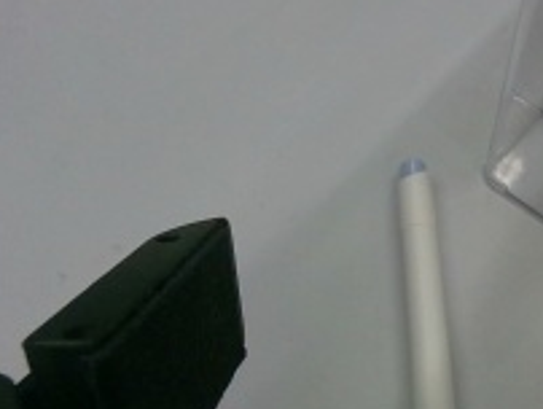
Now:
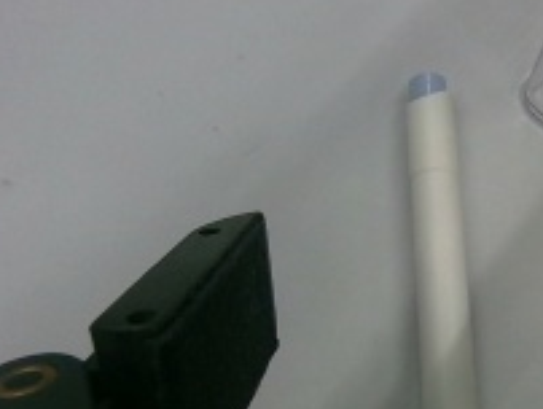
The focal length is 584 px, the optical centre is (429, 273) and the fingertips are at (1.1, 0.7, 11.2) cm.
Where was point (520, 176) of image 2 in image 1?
[484, 230]
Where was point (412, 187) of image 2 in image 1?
[402, 241]
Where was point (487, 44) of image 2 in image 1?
[457, 138]
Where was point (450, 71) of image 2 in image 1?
[429, 159]
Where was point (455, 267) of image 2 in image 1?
[435, 294]
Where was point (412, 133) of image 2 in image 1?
[402, 201]
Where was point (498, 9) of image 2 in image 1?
[464, 114]
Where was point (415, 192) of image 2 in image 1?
[404, 242]
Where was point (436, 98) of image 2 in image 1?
[419, 176]
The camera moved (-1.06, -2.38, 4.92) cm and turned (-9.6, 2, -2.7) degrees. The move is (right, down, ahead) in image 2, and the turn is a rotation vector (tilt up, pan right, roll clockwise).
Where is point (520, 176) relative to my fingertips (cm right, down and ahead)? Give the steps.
In image 1: (484, 230)
Lens distortion: small
With the camera's turn undone = (484, 230) rotated by (9.6, -2, 2.7) degrees = (469, 132)
Disparity in x = 469 - 520 = -51 px
Pixels from centre = 469 - 429 = 40 px
Depth = (focal length * move right - pixels from centre * move ahead) / disparity = (584 * (-1.06) - 40 * 4.92) / (-51) = (-619.04 - 196.8) / (-51) = -815.84 / (-51) = 16.0 cm
Right of the camera = (x - centre x) * depth / focal length = (520 - 429) * 16.0 / 584 = 2.5 cm
Down from the camera = (y - centre y) * depth / focal length = (176 - 273) * 16.0 / 584 = -2.7 cm
Offset = (right, down, depth) - fingertips = (2.5, -2.7, 16.0) - (1.1, 0.7, 11.2) = (1.4, -3.4, 4.8) cm
Would the fingertips close on that exact spot? no
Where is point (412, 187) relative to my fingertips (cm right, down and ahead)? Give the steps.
In image 1: (402, 241)
Lens distortion: small
With the camera's turn undone = (402, 241) rotated by (9.6, -2, 2.7) degrees = (385, 139)
Disparity in y = 139 - 187 = -48 px
Pixels from centre = 139 - 273 = -134 px
Depth = (focal length * move down - pixels from centre * move ahead) / disparity = (584 * (-2.38) - (-134) * 4.92) / (-48) = (-1389.92 - (-659.28)) / (-48) = -730.64 / (-48) = 15.2 cm
Right of the camera = (x - centre x) * depth / focal length = (412 - 429) * 15.2 / 584 = -0.4 cm
Down from the camera = (y - centre y) * depth / focal length = (187 - 273) * 15.2 / 584 = -2.2 cm
Offset = (right, down, depth) - fingertips = (-0.4, -2.2, 15.2) - (1.1, 0.7, 11.2) = (-1.5, -2.9, 4.0) cm
Would the fingertips close on that exact spot? no
